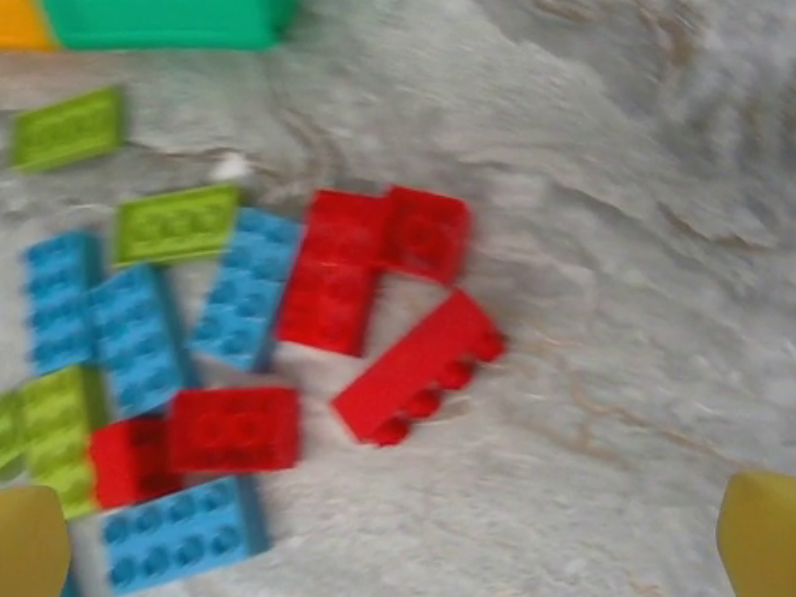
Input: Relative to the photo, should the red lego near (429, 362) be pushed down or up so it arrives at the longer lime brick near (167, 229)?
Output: Up.
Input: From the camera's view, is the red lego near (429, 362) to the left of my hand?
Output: No.
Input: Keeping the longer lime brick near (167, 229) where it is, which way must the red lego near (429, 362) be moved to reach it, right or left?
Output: Left.
